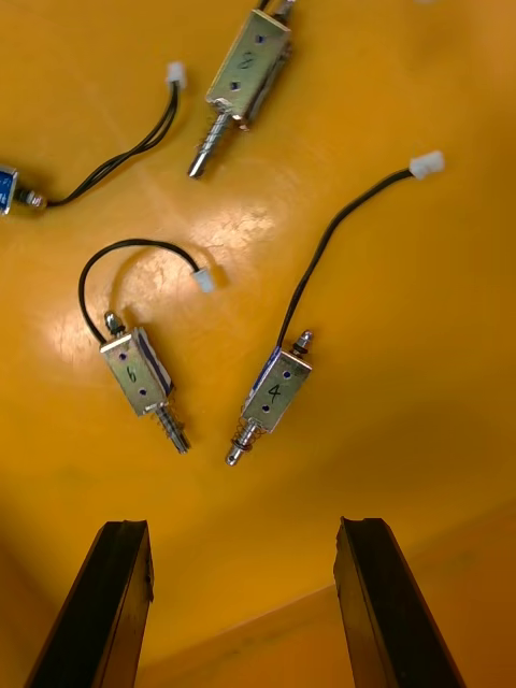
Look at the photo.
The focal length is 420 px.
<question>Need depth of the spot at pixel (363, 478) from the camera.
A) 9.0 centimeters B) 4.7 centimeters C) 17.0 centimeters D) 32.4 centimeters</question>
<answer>C</answer>
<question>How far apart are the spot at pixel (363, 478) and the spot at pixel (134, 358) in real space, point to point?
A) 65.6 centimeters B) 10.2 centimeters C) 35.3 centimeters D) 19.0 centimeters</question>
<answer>B</answer>
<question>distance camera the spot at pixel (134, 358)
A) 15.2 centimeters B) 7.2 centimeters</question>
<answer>A</answer>
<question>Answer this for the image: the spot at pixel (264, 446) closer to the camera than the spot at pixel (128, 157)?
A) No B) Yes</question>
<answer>A</answer>
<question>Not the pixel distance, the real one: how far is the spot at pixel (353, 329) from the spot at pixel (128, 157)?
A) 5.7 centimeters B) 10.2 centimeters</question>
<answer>B</answer>
